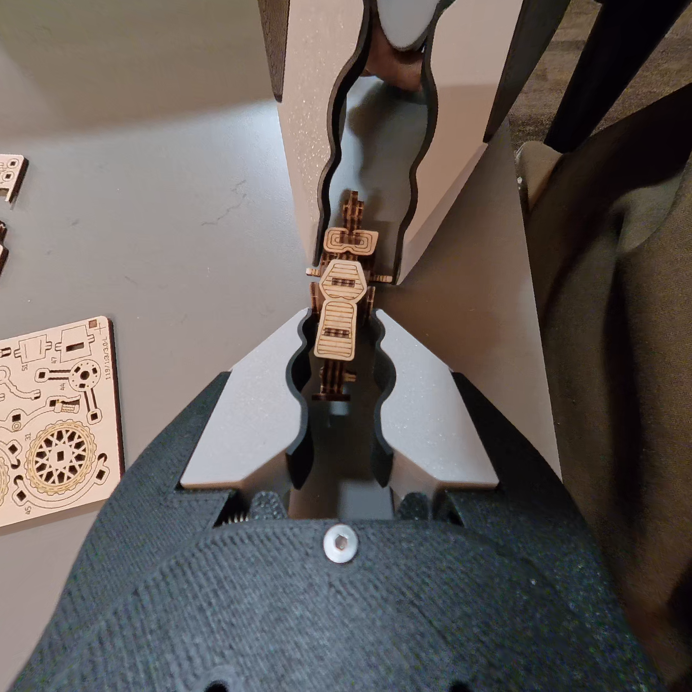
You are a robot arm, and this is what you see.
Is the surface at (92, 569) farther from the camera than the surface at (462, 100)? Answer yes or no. No
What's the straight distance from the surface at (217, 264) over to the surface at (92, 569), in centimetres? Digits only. 14.3
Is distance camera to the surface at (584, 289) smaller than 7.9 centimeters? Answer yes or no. No
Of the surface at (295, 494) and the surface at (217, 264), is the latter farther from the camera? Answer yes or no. Yes
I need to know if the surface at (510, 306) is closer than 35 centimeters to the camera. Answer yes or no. Yes
